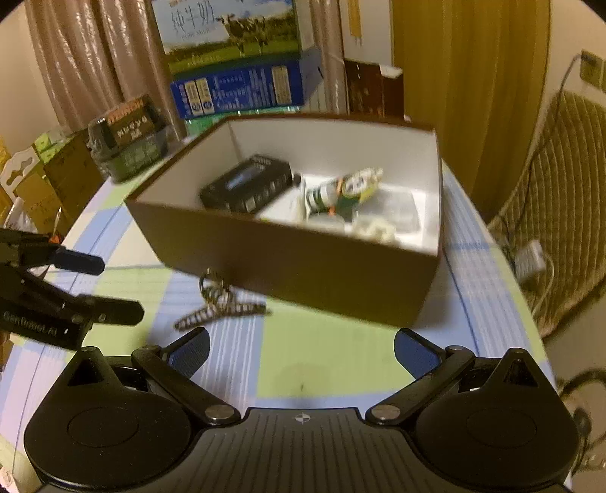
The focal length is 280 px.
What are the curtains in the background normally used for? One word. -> Shading
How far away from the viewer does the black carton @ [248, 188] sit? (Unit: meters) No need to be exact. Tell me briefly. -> The black carton @ [248, 188] sits about 0.39 m away.
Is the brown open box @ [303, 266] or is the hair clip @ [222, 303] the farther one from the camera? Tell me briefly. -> The farther one is the hair clip.
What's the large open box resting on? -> a table with a checked cover
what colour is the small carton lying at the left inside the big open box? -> black
